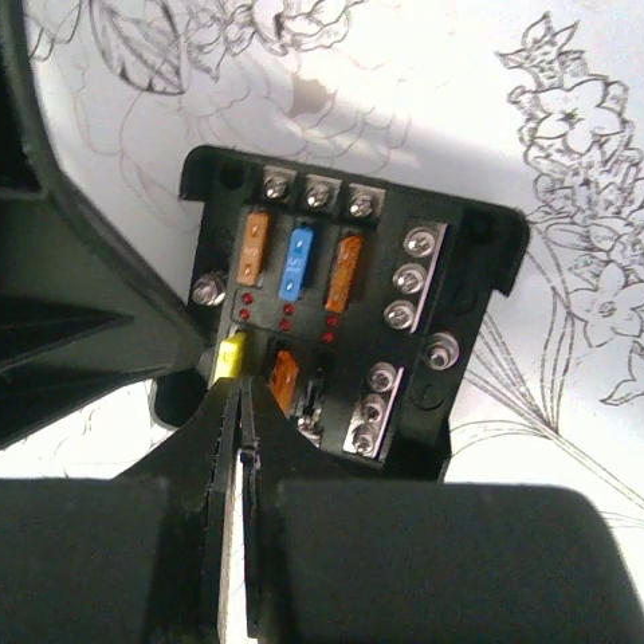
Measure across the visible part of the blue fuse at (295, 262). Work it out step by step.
True size: about 2.0 cm
Edge pixels: (286, 300), (305, 226)
Apparent size = sqrt((305 - 286)^2 + (300 - 226)^2) = 76 px
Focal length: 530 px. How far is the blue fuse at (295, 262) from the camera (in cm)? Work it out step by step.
Depth = focal length * true size / apparent size = 530 * 2.0 / 76 = 13.9 cm
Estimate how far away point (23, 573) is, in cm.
3.1
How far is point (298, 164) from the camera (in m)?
0.144
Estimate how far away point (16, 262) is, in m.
0.109
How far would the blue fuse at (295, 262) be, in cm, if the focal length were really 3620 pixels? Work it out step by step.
Depth = focal length * true size / apparent size = 3620 * 2.0 / 76 = 95.3 cm
